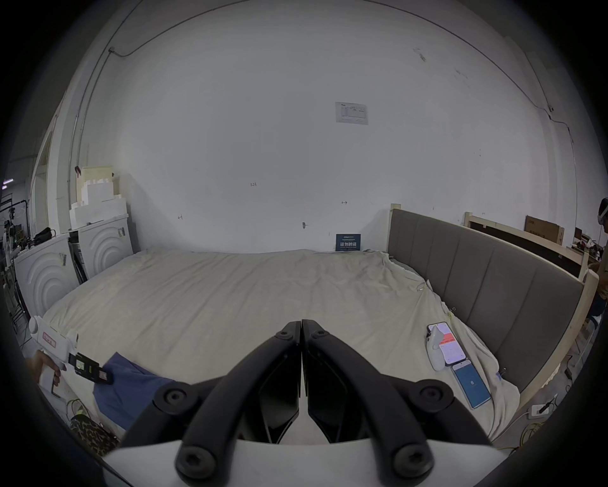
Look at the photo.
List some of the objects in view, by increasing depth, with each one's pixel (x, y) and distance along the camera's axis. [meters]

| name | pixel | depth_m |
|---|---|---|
| white paper notice | [350, 113] | 0.991 |
| dark blue sign | [344, 242] | 1.246 |

